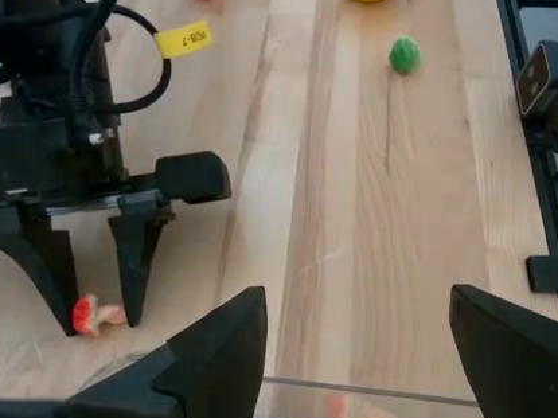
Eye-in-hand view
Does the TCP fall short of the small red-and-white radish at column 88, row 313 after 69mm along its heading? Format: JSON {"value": true}
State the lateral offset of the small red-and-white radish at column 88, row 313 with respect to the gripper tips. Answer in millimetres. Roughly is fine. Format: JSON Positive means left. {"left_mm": 155}
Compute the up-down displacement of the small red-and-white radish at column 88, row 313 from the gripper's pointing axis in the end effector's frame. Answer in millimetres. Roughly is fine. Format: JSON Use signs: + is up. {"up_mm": -87}
